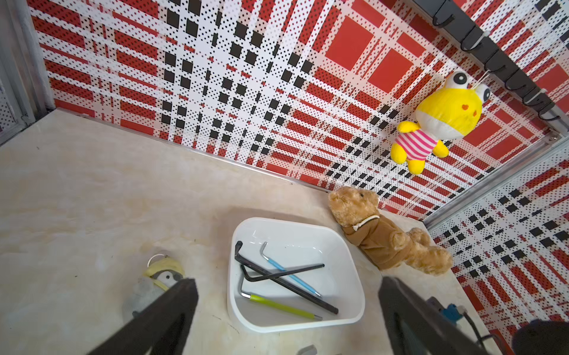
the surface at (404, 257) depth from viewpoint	46.6 cm.
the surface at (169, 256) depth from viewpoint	32.5 cm.
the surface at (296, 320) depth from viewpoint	35.1 cm.
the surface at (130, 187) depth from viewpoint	36.8 cm.
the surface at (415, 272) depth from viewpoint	58.3 cm.
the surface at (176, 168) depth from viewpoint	44.1 cm.
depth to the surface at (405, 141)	47.3 cm.
